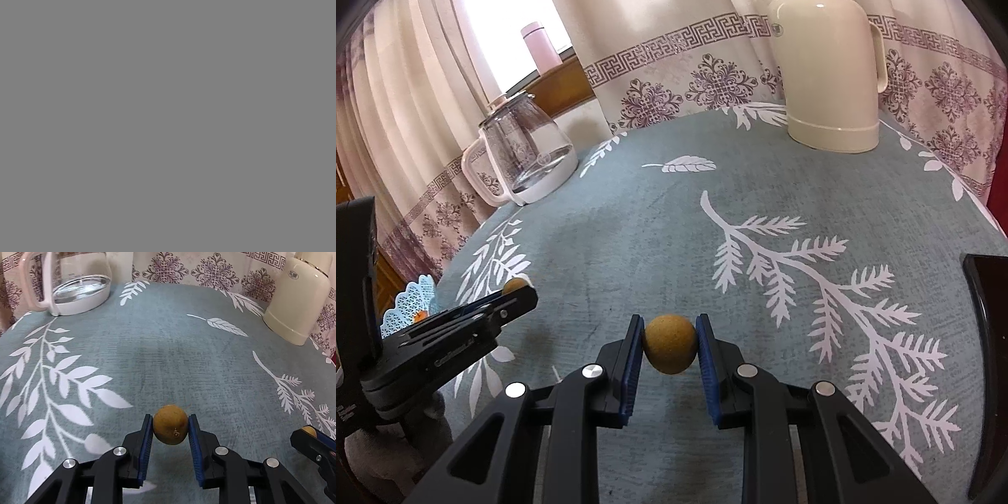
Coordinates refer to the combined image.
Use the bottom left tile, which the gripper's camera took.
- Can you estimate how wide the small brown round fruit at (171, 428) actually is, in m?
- Close to 0.024 meters.
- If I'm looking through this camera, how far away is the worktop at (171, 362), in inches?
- It's roughly 8.0 inches from the lens.
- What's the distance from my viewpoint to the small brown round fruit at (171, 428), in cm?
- 10.7 centimeters or so.
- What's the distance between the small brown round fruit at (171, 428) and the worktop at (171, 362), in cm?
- Somewhere around 10.9 centimeters.
